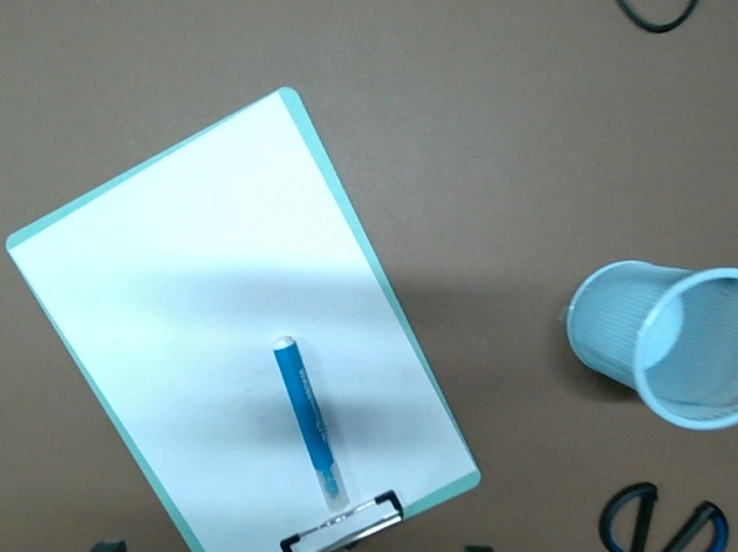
Before I do anything, I need to know how wide the notepad is. (in mm) -> 221
Estimate the distance that separates the notepad near column 227, row 246 and the blue marker near column 286, row 351. (in mm) -> 81
depth from camera for the blue marker
(in mm) -> 387
